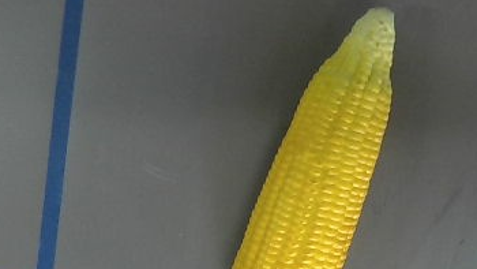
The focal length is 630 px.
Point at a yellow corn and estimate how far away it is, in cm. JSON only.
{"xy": [289, 262], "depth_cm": 29.1}
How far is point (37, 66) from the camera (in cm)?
32.7
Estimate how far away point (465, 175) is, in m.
0.32
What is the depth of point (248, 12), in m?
0.31
